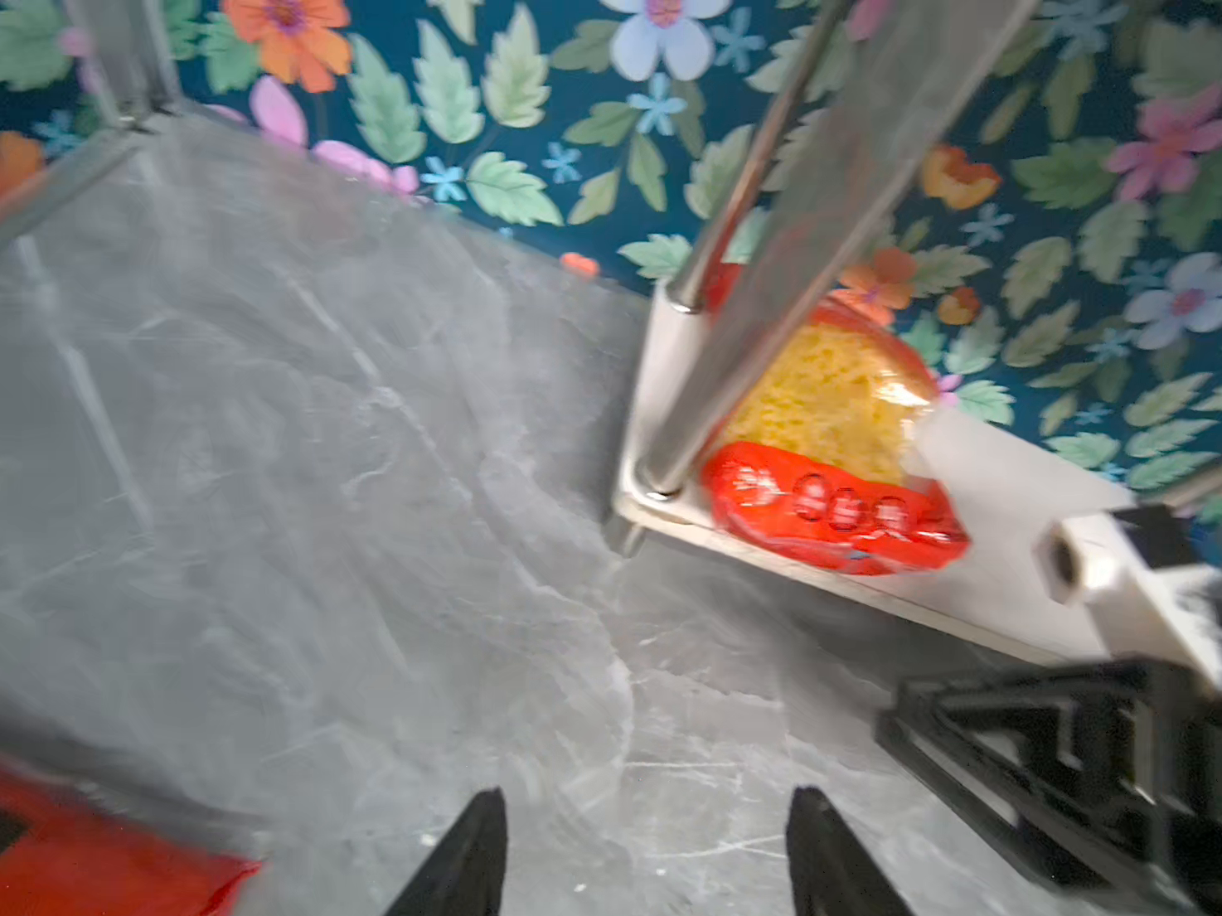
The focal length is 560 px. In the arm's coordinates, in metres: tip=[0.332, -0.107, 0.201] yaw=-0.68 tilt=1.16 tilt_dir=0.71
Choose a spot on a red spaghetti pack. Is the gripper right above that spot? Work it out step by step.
Red spaghetti pack: pixel (41, 899)
Going straight down, the gripper lands at: (476, 910)
Error right in the image ≈ -0.132 m
Error up in the image ≈ -0.002 m
Image right, in the arm's axes = (cos(yaw), sin(yaw)) = (cos(-0.68), sin(-0.68)) = (0.778, -0.629)
Image up, in the arm's axes = (-sin(yaw), cos(yaw)) = (0.629, 0.778)
Move = error right · image right + error up · image up = -0.132 · (0.778, -0.629) + (-0.002) · (0.629, 0.778) = (-0.104, 0.081) m
New position = tip + move = (0.332, -0.107) + (-0.104, 0.081) = (0.228, -0.026) m
Distance to move = √((-0.104)² + 0.081²) = 0.132 m
Lined up (within 0.02 m)? 0.132 ≥ 0.02, so no
